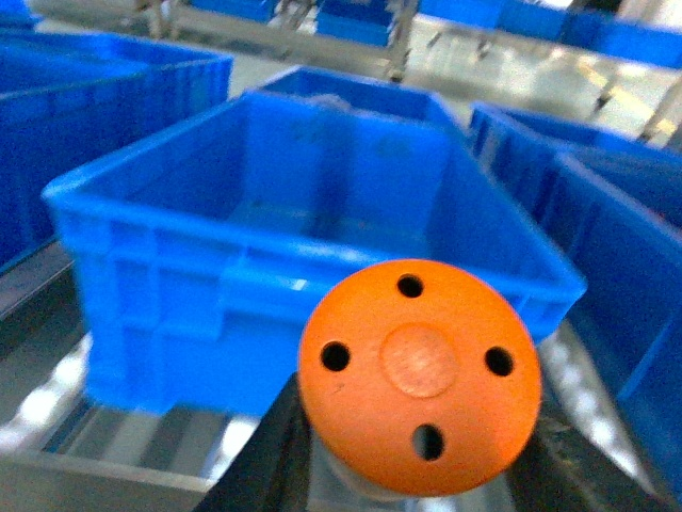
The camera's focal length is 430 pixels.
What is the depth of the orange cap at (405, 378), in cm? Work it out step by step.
Actual span ~ 4.0 cm
Endpoints: (299, 378), (539, 378)
Span in the image = 539 - 299 = 240 px
Depth = focal length * actual span / span in the image = 430 * 4.0 / 240 = 7.2 cm
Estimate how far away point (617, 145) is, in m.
0.911
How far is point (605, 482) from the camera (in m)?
0.063
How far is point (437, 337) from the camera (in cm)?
7.0
